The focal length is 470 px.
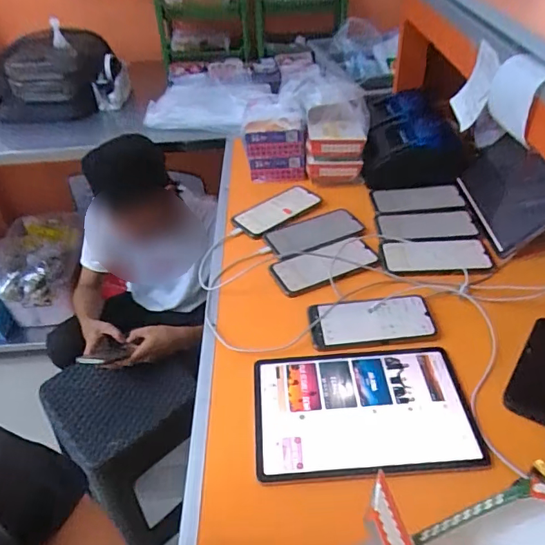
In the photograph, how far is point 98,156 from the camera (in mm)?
1058

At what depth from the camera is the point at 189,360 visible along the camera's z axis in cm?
107.5

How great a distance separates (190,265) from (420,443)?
81.3cm

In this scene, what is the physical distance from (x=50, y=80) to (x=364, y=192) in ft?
2.827

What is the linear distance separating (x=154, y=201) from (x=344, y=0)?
0.768 m

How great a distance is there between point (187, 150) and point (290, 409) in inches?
30.24

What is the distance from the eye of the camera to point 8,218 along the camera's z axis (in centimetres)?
190.9

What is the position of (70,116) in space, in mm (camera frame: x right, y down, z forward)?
(-545, -420, 1270)

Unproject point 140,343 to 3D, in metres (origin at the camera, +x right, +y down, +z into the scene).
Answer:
(-0.301, 0.160, 1.069)

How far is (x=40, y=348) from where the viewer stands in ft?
5.309

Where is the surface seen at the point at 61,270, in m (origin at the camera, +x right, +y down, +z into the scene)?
(-0.675, -0.005, 1.505)

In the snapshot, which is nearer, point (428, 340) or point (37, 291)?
point (428, 340)

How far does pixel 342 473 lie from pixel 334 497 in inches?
0.99

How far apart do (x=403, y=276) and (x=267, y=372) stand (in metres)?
0.275

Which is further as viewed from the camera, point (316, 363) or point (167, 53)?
point (167, 53)

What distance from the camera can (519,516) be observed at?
33.2 centimetres

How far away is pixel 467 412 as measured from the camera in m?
0.552

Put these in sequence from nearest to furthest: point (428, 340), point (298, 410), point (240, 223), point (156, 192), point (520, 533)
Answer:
point (520, 533) < point (298, 410) < point (428, 340) < point (240, 223) < point (156, 192)

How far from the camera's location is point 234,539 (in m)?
0.473

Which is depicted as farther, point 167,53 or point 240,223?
point 167,53

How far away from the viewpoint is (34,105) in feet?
4.109

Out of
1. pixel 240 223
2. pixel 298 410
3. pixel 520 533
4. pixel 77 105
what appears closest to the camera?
pixel 520 533

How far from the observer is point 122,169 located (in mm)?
1080
